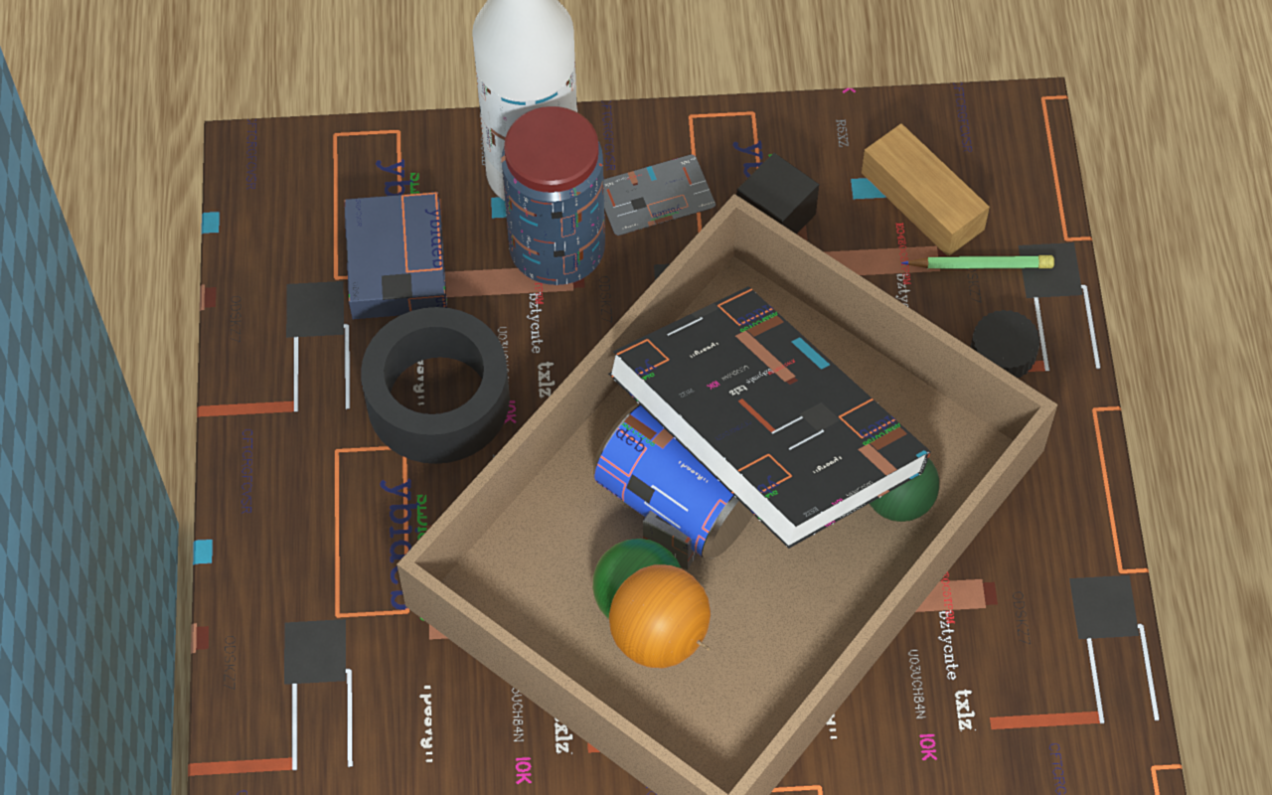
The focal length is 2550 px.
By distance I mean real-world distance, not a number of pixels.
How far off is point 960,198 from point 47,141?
139.1 centimetres

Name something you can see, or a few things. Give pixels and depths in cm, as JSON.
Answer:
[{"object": "block", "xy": [924, 190], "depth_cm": 202.7}, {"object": "can", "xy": [668, 483], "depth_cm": 186.2}]

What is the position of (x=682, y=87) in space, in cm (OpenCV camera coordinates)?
(5.5, -37.1, 305.7)

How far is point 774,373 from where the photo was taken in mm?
1887

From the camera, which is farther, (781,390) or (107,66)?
(107,66)

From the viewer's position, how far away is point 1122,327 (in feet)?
9.508

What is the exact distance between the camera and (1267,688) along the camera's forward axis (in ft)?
8.824

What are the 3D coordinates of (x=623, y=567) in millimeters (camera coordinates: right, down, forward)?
(-9, 122, 1834)

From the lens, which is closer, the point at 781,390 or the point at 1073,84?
the point at 781,390

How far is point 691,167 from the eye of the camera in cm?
207.7

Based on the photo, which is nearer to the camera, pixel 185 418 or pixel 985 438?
pixel 985 438

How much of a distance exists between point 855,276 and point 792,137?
197 mm

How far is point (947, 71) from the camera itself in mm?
3067

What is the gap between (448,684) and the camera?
1865mm

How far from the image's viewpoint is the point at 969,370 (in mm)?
1919

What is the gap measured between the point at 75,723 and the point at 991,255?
86.3 centimetres

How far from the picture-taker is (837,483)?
5.966 feet

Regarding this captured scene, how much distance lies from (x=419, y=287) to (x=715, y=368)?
261mm
